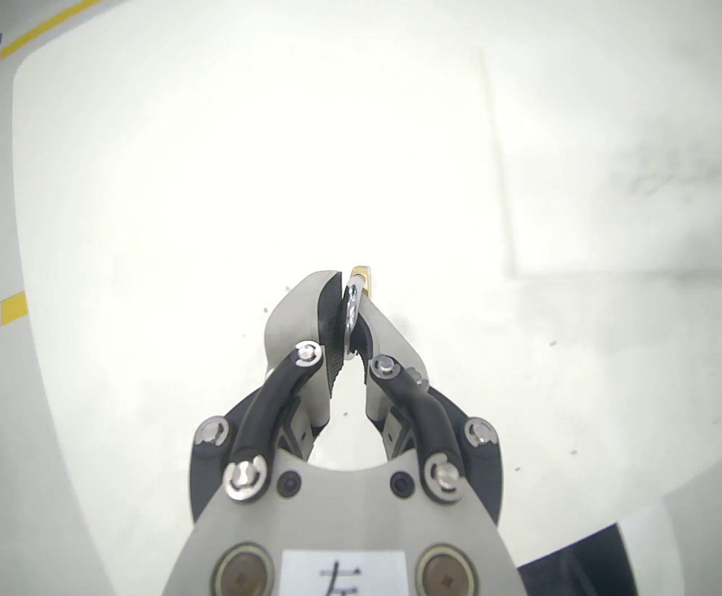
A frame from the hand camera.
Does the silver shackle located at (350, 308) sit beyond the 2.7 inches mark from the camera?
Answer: Yes.
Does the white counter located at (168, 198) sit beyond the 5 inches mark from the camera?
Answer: Yes.
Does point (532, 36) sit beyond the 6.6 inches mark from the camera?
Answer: Yes.
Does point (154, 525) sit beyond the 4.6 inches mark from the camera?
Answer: Yes.
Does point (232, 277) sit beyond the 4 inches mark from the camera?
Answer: Yes.
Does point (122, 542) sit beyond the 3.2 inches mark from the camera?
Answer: Yes.
